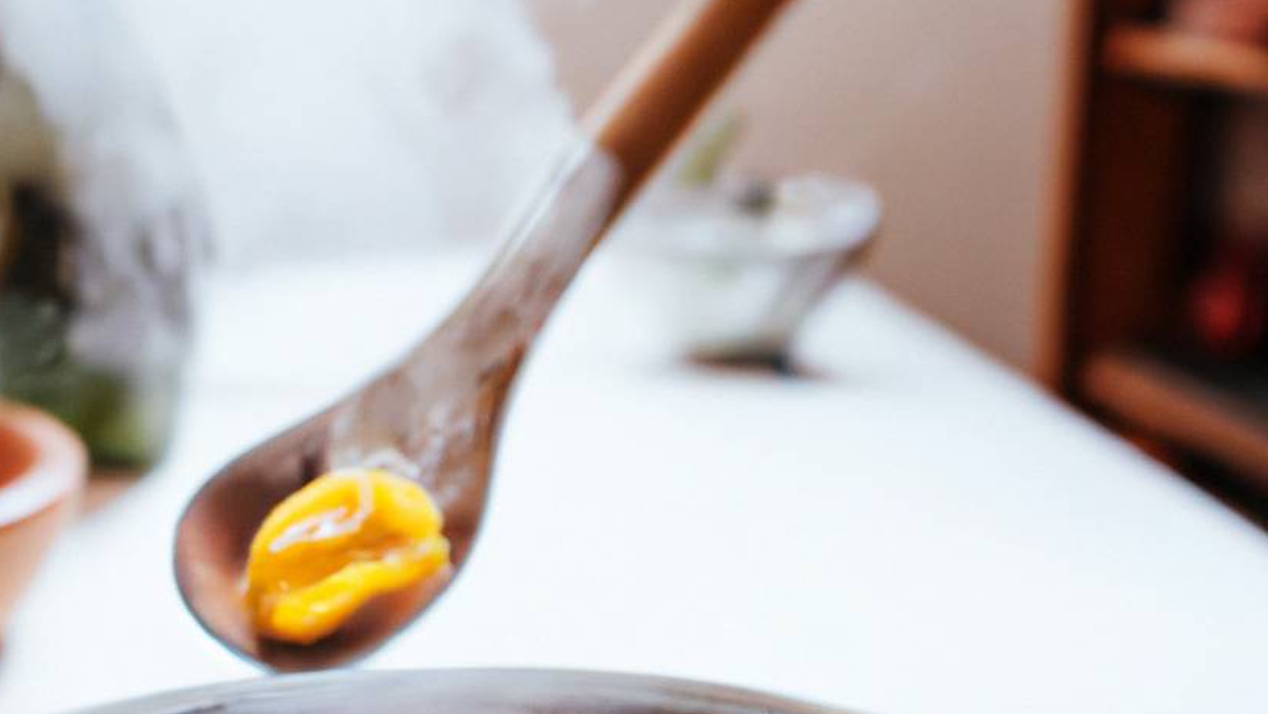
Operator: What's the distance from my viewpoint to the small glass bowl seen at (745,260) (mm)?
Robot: Maybe 1136 mm.
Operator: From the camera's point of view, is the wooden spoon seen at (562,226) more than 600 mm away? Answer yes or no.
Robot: yes
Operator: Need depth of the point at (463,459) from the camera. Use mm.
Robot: 810 mm from the camera.
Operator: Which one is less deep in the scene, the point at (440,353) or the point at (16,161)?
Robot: The point at (440,353) is nearer the lens.
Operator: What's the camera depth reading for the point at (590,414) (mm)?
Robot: The depth is 1103 mm.
